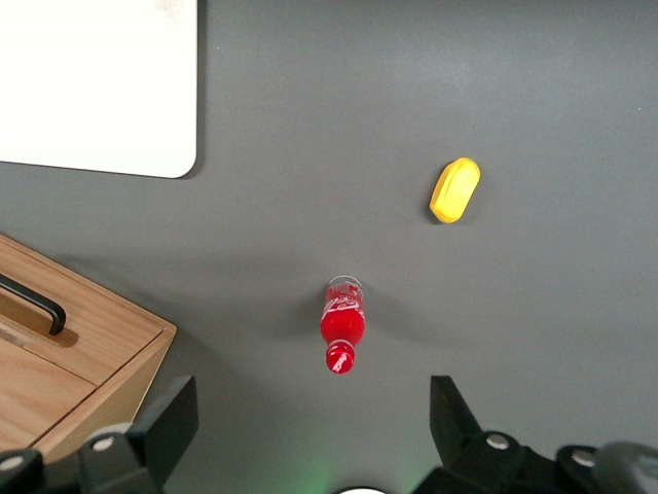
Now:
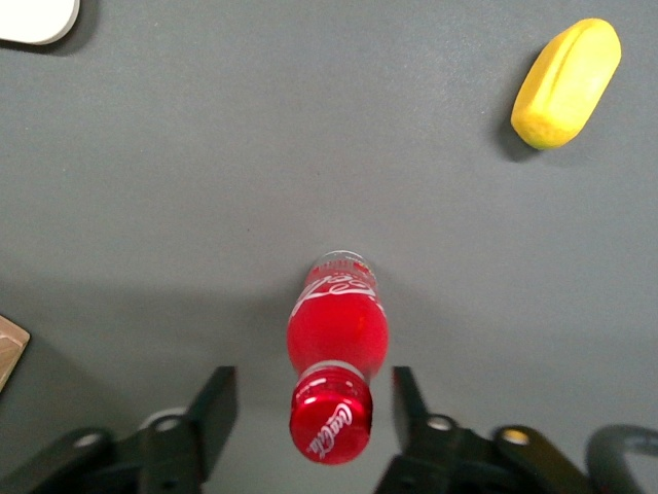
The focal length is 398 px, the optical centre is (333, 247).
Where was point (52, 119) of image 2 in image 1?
[183, 213]
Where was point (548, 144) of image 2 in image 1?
[446, 222]
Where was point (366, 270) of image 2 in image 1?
[356, 288]
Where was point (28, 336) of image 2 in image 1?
[176, 328]
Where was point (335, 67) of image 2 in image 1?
[334, 180]
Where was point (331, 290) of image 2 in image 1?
[338, 307]
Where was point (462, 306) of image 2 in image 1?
[410, 302]
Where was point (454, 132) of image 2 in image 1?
[400, 211]
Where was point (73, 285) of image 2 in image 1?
[198, 299]
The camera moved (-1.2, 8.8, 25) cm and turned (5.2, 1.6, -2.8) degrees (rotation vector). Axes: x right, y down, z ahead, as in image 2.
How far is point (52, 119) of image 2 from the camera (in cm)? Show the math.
Match in image 1: (183, 213)
Lens distortion: small
With the camera's turn undone = (183, 213) rotated by (-5.2, -1.6, 2.8) degrees = (172, 241)
Disparity in y = 241 - 119 = 122 px
Pixels from centre = 241 - 247 = -6 px
Depth = (focal length * move down - pixels from centre * move ahead) / disparity = (398 * 8.8 - (-6) * 25) / 122 = (3502.4 - (-150)) / 122 = 3652.4 / 122 = 29.9 cm
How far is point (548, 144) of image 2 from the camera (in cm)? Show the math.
Match in image 1: (446, 222)
Lens distortion: small
With the camera's turn undone = (446, 222) rotated by (-5.2, -1.6, 2.8) degrees = (434, 263)
Disparity in y = 263 - 144 = 119 px
Pixels from centre = 263 - 247 = 16 px
Depth = (focal length * move down - pixels from centre * move ahead) / disparity = (398 * 8.8 - 16 * 25) / 119 = (3502.4 - 400) / 119 = 3102.4 / 119 = 26.1 cm
